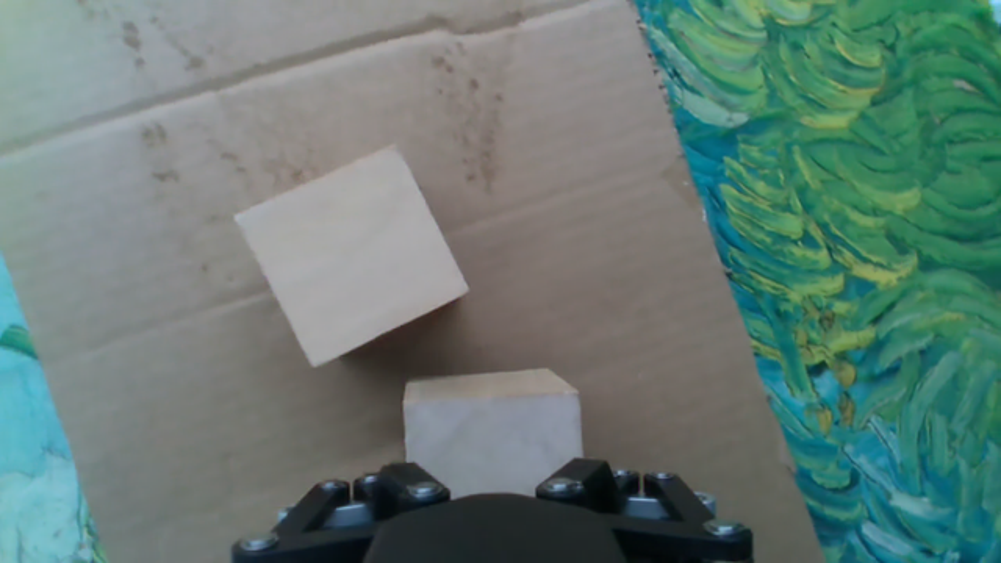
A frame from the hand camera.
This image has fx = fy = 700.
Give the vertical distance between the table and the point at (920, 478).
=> 0.000m
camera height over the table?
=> 0.316m
